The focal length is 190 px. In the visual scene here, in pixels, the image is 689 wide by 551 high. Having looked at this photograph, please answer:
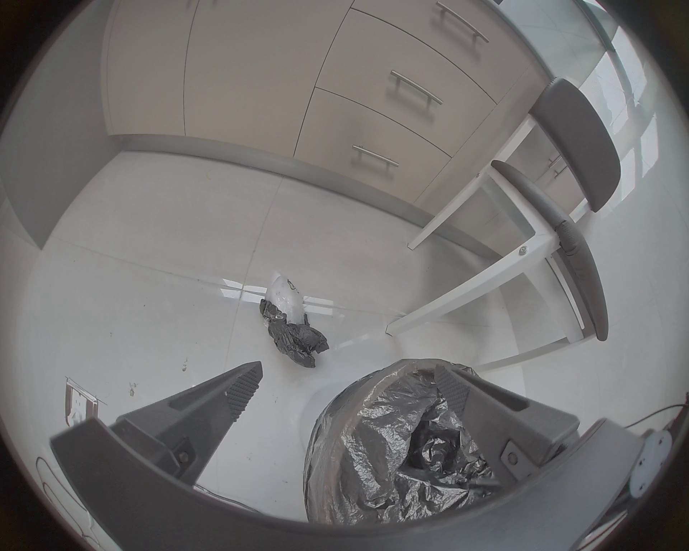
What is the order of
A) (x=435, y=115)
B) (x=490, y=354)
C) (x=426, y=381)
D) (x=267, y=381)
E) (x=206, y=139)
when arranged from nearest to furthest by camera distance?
(x=426, y=381), (x=267, y=381), (x=435, y=115), (x=206, y=139), (x=490, y=354)

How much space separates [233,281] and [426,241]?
752mm

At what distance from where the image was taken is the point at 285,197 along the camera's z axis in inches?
22.36

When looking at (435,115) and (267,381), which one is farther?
(435,115)

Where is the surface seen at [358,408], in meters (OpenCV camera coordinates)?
(0.012, 0.112, 0.136)

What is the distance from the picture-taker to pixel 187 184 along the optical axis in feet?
1.438

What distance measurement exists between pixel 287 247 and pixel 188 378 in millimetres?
379

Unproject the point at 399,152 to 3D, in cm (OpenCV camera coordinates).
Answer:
(16.5, -37.4, 48.7)

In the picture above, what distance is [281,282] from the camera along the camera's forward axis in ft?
1.119

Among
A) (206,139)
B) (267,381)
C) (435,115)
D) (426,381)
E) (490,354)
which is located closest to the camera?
(426,381)

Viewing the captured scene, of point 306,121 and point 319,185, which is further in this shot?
point 319,185

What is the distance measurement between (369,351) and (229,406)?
41.1cm

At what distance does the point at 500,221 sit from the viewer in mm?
677

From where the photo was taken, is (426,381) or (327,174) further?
(327,174)

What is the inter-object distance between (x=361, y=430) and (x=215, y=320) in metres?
0.349

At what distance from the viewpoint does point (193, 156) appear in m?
0.495

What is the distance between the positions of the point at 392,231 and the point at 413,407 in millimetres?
655

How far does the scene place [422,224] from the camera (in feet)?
2.644

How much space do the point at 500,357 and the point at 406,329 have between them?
0.664 meters

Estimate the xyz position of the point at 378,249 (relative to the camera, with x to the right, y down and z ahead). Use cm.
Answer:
(11.3, -9.2, 62.1)

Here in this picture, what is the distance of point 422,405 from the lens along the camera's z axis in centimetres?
13.9

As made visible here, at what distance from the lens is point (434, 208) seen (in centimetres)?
66.5

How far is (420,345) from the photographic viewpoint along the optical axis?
50.3cm
